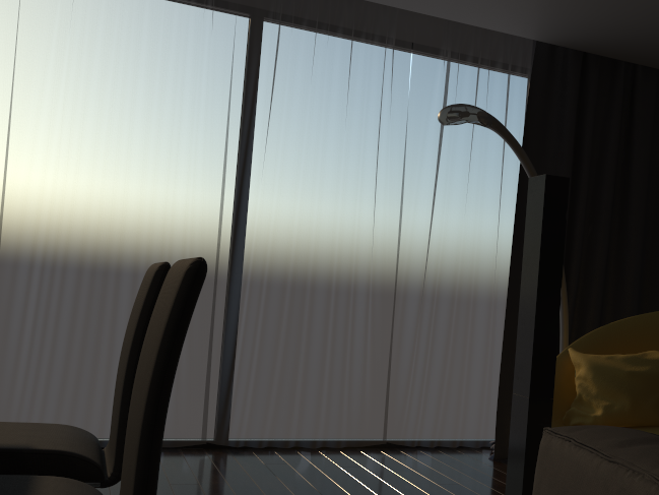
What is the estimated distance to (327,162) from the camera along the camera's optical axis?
5308 millimetres

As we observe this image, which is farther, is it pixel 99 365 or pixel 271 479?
pixel 99 365

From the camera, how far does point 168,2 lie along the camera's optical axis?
16.5 ft

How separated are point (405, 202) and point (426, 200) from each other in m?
0.14

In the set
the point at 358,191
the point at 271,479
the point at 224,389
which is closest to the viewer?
the point at 271,479

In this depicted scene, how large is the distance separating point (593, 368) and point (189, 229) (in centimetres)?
232

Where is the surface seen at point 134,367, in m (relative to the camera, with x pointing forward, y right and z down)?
(2.29, -0.48, 0.30)

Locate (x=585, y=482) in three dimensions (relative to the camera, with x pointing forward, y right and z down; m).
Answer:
(1.65, 0.49, 0.45)

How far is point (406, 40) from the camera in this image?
5.48 m

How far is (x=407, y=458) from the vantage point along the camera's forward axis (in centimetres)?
510

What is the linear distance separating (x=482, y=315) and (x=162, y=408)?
13.8 feet

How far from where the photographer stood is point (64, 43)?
4736 millimetres

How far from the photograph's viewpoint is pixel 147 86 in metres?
4.89

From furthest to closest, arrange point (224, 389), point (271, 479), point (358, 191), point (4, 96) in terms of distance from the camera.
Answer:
1. point (358, 191)
2. point (224, 389)
3. point (4, 96)
4. point (271, 479)

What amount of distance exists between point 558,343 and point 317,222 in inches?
66.3

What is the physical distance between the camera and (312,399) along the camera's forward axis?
205 inches

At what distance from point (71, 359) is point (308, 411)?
1.34 meters

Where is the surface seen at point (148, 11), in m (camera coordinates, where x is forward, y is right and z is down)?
(4.92, -0.95, -1.25)

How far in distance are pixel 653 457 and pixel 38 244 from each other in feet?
12.4

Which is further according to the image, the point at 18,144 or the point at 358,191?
the point at 358,191

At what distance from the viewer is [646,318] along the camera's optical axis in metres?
4.33

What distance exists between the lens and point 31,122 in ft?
15.6

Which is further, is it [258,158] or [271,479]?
[258,158]
